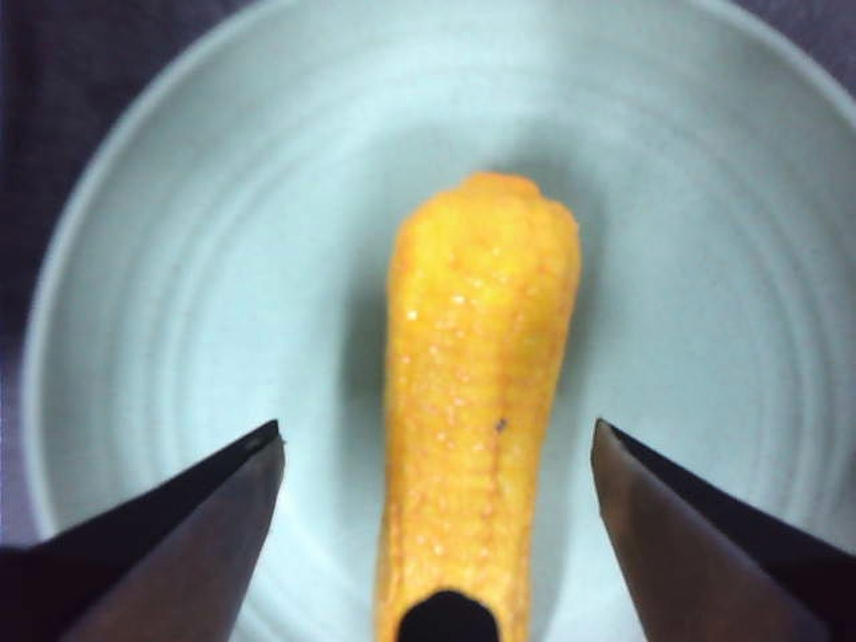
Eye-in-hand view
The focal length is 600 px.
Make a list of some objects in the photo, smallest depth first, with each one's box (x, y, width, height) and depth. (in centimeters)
yellow corn cob: [376, 174, 206, 468], 11.7 cm
light green plate: [25, 0, 831, 642], 15.4 cm

